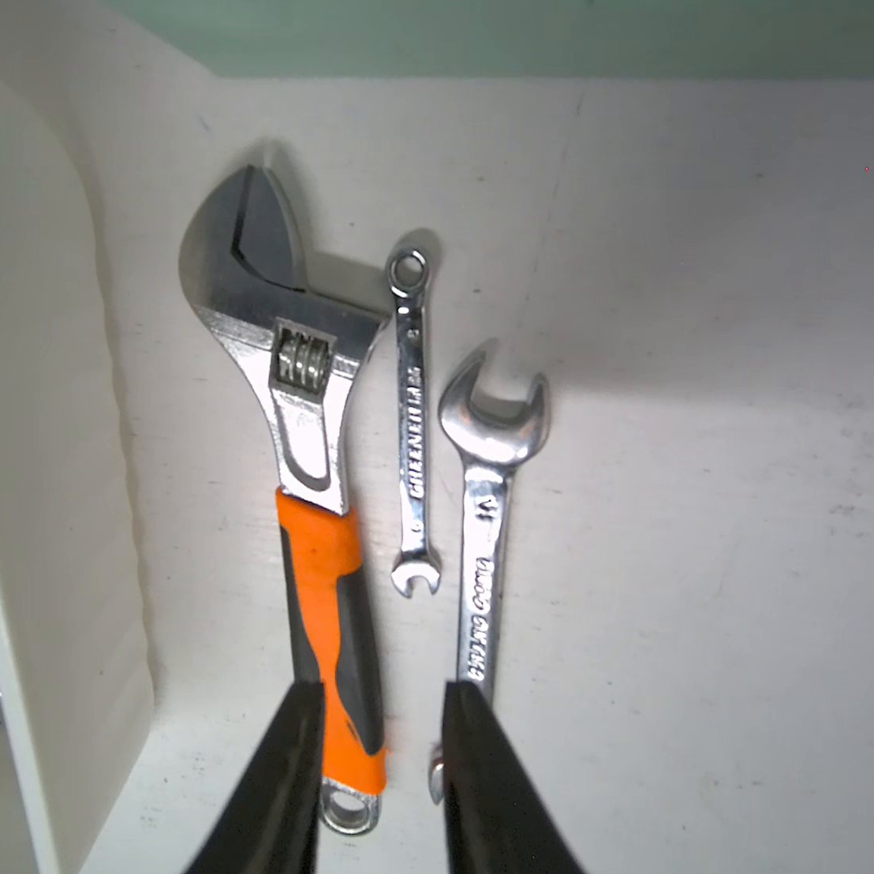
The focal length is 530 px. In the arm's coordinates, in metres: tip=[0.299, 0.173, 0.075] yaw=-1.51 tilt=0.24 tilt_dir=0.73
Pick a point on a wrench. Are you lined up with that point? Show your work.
Wrench: at (407, 270)
Spot straight below the gripper: (402, 525)
Offset right in the image ~ -0.001 m
Offset up in the image ~ 0.069 m
Image right, in the arm's axes = (cos(yaw), sin(yaw)) = (cos(-1.51), sin(-1.51)) = (0.061, -0.998)
Image up, in the arm's axes = (-sin(yaw), cos(yaw)) = (0.998, 0.061)
Move = offset right * image right + offset up * image up = -0.001 * (0.061, -0.998) + 0.069 * (0.998, 0.061) = (0.069, 0.005) m
Goal = tip + move = (0.299, 0.173) + (0.069, 0.005) = (0.368, 0.178) m
Distance to move = sqrt(0.069**2 + 0.005**2) = 0.069 m
Lined up (within 0.02 m)? 0.069 >= 0.02, so no
